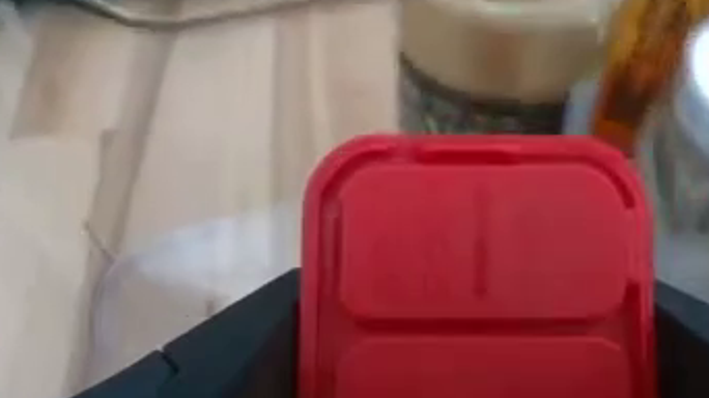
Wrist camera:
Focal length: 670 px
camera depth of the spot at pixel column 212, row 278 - 9.8 in
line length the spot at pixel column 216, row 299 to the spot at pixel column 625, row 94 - 6.4 in
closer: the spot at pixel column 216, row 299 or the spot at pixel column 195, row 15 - the spot at pixel column 216, row 299
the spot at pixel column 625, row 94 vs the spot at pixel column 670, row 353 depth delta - 5.8 in
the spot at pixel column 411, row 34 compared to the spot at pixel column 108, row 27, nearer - the spot at pixel column 411, row 34
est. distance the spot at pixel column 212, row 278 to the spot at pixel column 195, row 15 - 6.4 in
